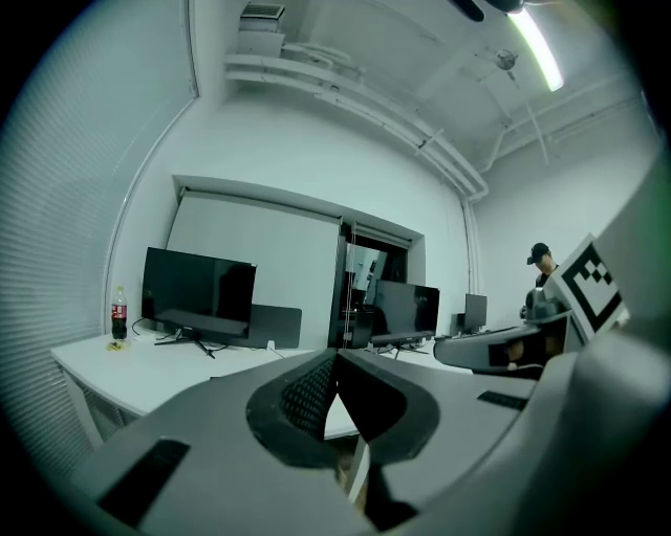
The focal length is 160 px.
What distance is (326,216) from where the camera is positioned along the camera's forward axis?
1.28 meters

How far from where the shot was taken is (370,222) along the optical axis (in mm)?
1376

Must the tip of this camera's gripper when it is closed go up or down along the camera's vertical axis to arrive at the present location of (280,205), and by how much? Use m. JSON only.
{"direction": "up", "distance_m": 0.547}

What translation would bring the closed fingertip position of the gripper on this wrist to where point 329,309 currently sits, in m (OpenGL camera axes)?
(-0.049, -0.255, -1.074)

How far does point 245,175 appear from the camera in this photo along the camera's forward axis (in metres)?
0.93

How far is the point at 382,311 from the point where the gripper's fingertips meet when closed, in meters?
0.84

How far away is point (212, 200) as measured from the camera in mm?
956

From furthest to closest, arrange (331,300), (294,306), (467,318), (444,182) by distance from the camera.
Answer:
(444,182) > (467,318) > (331,300) > (294,306)

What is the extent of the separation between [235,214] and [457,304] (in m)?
2.46

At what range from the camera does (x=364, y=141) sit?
1.41 m

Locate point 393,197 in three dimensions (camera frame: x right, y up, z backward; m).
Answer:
(0.568, 0.698, -1.408)

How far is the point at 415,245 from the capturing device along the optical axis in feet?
5.18

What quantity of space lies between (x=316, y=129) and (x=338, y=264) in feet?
4.31

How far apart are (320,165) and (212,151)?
86.4cm

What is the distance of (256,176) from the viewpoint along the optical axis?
95.5 cm

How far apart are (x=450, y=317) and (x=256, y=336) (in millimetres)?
1917

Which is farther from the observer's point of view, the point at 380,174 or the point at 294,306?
the point at 380,174

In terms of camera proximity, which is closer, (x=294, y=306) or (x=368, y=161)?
(x=294, y=306)

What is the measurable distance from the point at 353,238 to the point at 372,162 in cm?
80.7

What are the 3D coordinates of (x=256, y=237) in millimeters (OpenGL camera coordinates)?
(-562, 229, -1054)

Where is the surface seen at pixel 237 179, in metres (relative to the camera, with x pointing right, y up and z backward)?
(-0.670, 0.618, -0.903)

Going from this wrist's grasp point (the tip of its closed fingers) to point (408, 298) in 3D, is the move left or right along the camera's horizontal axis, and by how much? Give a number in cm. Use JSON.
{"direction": "right", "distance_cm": 46.6}

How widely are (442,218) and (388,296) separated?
5.111 ft

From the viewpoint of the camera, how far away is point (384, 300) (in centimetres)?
89.1

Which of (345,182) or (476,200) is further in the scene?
(476,200)

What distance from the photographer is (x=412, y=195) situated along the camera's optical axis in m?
1.54

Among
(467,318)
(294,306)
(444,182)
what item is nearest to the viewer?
(294,306)
